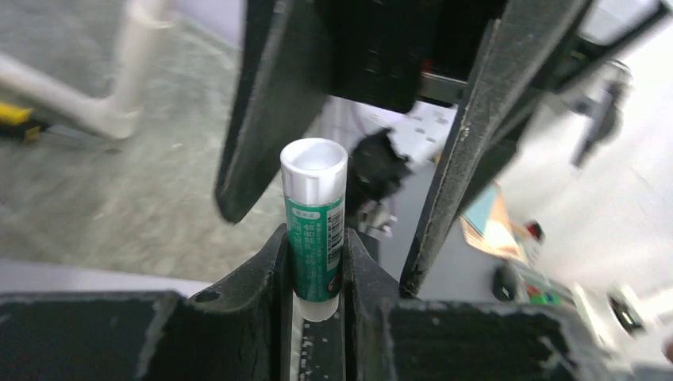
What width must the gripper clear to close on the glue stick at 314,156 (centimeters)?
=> Measured across, the glue stick at 314,156 comes to 1.8 centimeters.
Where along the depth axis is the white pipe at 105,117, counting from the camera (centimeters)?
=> From the lens, the white pipe at 105,117 is about 37.0 centimeters away.
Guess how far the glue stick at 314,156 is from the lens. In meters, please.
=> Along the camera's viewing axis, the glue stick at 314,156 is 0.097 meters out.
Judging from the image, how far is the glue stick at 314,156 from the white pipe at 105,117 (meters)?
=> The actual distance between the glue stick at 314,156 and the white pipe at 105,117 is close to 0.374 meters.
